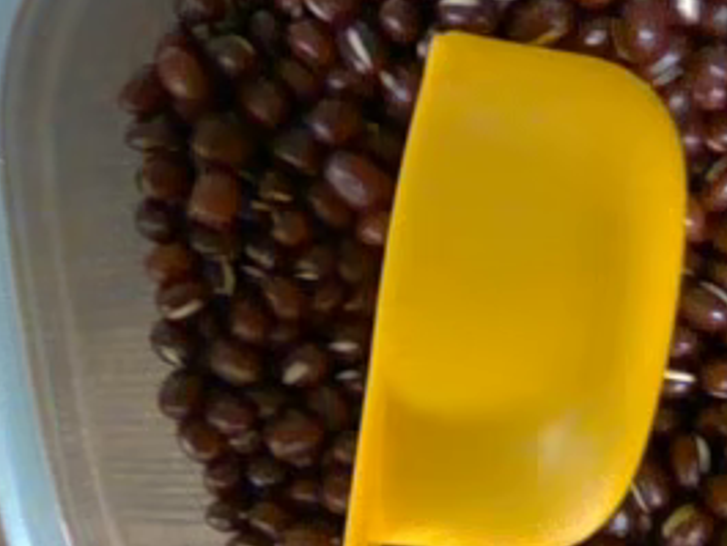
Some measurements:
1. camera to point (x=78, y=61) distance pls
17.5 centimetres
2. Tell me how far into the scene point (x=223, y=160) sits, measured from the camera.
13.2 centimetres
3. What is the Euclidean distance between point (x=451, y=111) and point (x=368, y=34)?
2.9 centimetres
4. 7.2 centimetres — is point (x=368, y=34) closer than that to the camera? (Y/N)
N
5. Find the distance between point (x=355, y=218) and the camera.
12.5 centimetres
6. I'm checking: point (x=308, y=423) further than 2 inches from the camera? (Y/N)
Y
